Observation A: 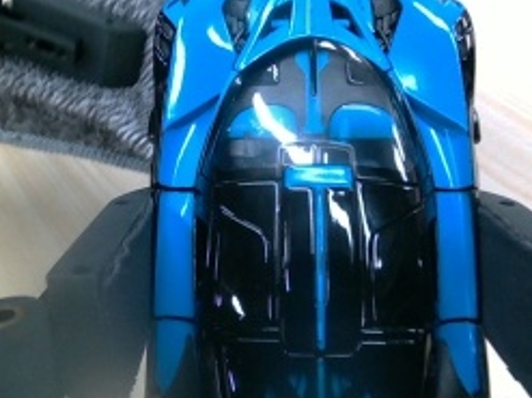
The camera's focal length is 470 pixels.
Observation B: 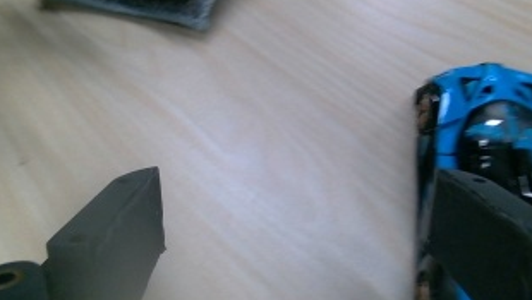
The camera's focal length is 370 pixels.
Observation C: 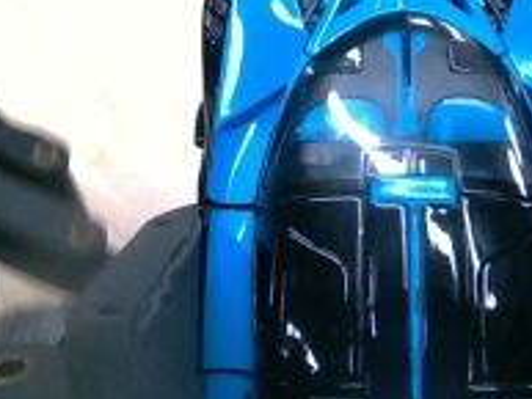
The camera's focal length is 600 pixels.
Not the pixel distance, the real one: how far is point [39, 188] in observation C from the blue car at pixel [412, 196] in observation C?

Best guess: 9.3 cm.

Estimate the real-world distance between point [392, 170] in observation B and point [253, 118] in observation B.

Just about 7.6 cm.

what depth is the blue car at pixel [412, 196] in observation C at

Approximately 7.5 cm.

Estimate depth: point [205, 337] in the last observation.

Maybe 8.1 cm.

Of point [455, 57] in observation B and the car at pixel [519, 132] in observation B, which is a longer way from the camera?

Point [455, 57] in observation B is the farther one.

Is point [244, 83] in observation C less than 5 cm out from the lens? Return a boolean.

false

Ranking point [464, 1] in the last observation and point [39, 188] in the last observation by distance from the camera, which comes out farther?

Point [39, 188] in the last observation is deeper.

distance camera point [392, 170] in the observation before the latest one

Close to 17.6 cm.

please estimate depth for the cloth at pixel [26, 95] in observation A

Approximately 15.1 cm.

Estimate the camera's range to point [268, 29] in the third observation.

The camera is 8.6 cm from point [268, 29] in the third observation.

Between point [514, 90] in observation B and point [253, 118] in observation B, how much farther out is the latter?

That's about 4.1 cm.

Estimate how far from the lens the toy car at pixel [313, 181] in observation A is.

The depth is 7.8 cm.

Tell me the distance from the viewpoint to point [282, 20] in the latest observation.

8.7 cm.

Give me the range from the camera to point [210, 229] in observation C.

It's 8.2 cm away.

